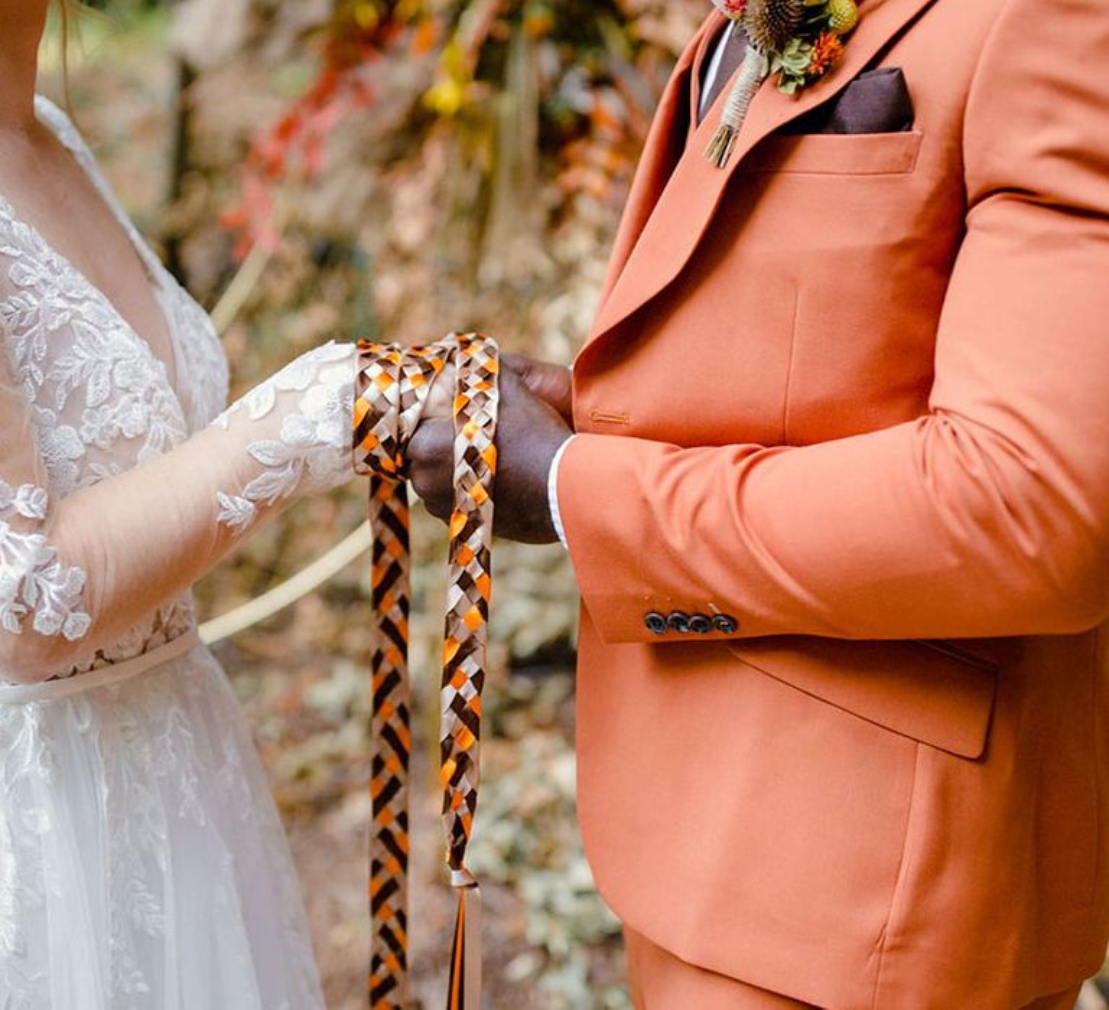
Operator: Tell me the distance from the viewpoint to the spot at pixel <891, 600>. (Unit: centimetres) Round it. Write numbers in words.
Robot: One hundred eight centimetres
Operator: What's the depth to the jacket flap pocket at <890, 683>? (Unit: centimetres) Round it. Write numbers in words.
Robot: One hundred fourteen centimetres
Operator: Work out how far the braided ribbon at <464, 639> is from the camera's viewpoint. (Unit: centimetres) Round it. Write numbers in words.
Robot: One hundred twenty-one centimetres
